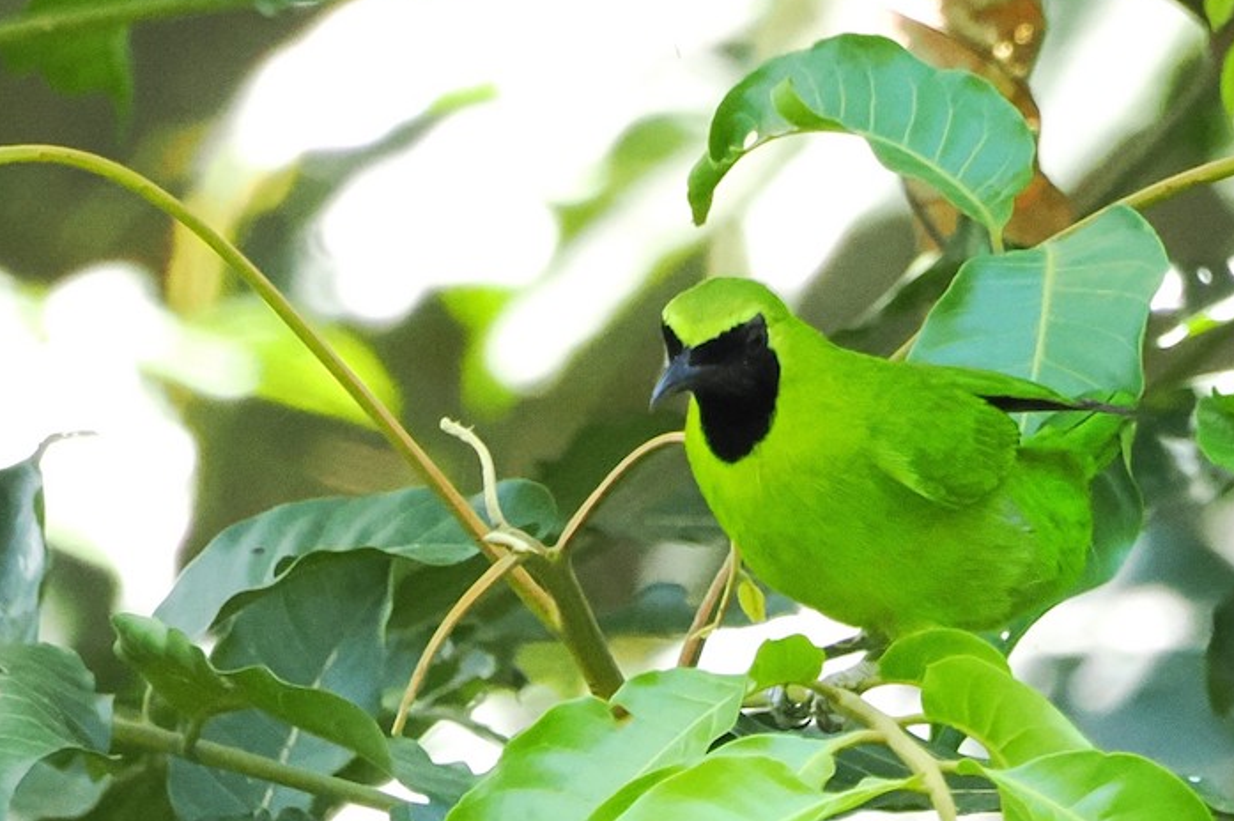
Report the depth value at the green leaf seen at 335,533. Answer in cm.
82.2
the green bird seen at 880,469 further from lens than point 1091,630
No
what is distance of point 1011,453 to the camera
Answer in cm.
90.3
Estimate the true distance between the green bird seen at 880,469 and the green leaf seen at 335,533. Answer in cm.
17.2
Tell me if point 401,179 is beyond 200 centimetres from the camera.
No
